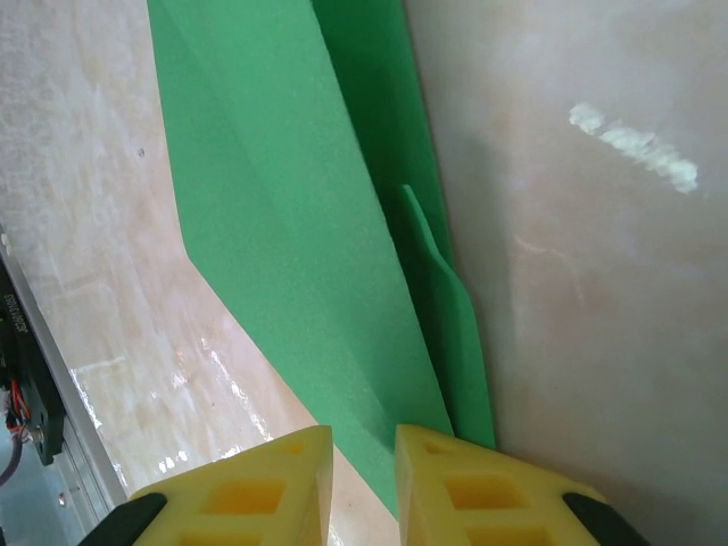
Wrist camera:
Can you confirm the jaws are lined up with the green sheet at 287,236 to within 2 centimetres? No.
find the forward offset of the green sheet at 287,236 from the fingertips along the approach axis Roughly 2.6 centimetres.
